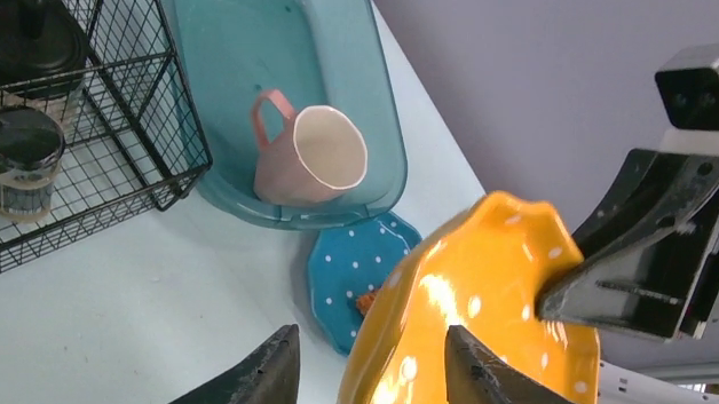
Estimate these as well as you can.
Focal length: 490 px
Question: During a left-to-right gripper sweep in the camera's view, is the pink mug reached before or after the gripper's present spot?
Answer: Before.

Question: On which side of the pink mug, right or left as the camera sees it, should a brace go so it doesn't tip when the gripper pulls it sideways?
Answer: Right.

